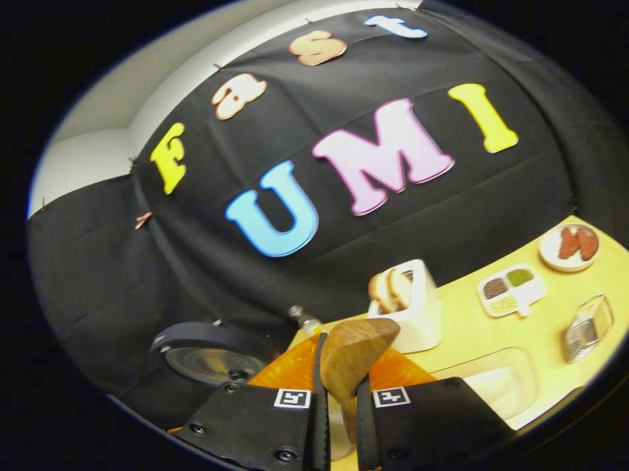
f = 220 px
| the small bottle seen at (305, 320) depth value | 61.2 centimeters. |
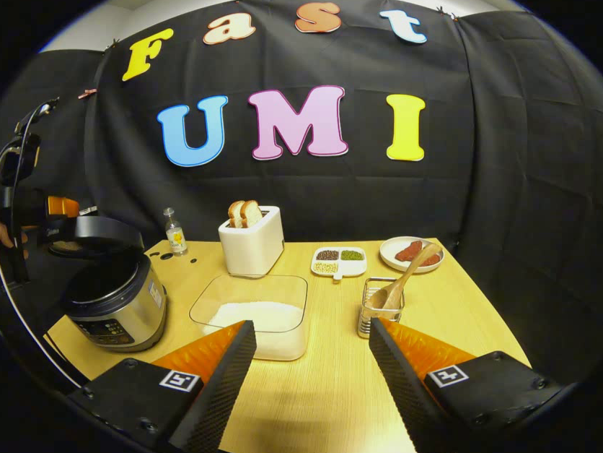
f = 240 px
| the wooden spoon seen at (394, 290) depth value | 38.0 centimeters. |
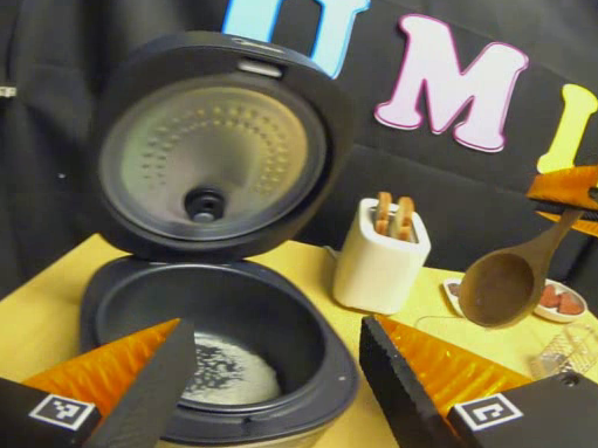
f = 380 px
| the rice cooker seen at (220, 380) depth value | 35.6 centimeters. |
